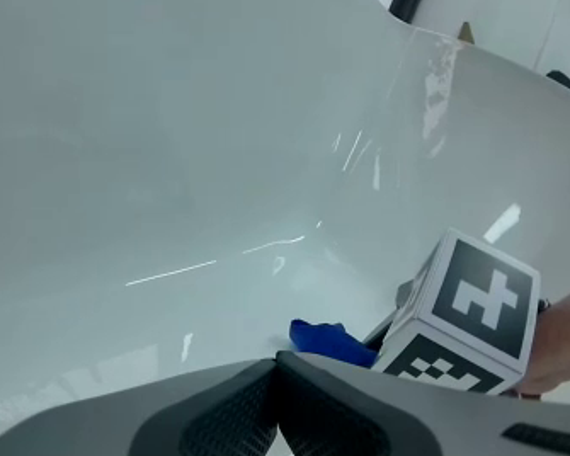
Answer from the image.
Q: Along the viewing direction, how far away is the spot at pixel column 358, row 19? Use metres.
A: About 0.338 metres
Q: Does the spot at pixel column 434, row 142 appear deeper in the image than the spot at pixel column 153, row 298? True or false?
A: True
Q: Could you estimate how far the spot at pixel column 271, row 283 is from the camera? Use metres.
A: About 0.344 metres
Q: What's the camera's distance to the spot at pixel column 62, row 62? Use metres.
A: About 0.152 metres
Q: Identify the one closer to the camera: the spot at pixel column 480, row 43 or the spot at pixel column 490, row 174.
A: The spot at pixel column 490, row 174
